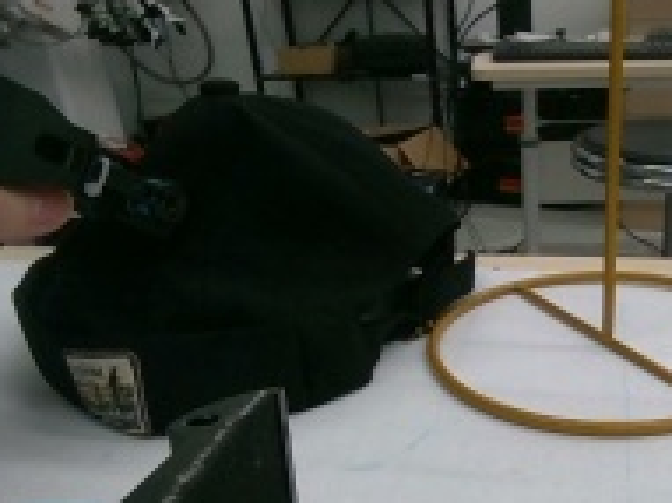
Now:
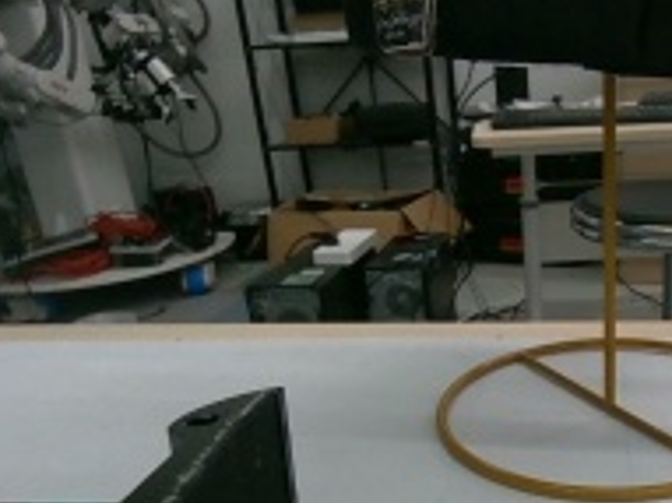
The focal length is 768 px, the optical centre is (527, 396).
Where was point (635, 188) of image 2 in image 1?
[638, 127]
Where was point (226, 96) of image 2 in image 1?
[218, 21]
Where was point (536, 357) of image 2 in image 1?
[533, 288]
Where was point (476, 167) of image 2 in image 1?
[476, 101]
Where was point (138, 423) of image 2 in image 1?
hidden
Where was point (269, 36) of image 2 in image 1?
out of view
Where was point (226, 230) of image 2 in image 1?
hidden
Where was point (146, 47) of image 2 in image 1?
out of view
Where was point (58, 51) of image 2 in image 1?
out of view
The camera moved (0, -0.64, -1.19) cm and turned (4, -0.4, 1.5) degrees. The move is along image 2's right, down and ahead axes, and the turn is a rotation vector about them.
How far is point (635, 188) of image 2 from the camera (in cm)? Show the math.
Match in image 1: (638, 127)
Lens distortion: small
Without the rotation = (638, 127) rotated by (-4, 0.4, -1.5) degrees = (635, 183)
Disparity in y = 183 - 188 = -5 px, too small to triangulate
Depth by eye ≈ 123.6 cm
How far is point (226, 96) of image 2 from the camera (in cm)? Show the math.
Match in image 1: (218, 21)
Lens distortion: small
Without the rotation = (218, 21) rotated by (-4, 0.4, -1.5) degrees = (225, 94)
Disparity in y = 94 - 96 = -2 px, too small to triangulate
Depth by eye ≈ 309.9 cm
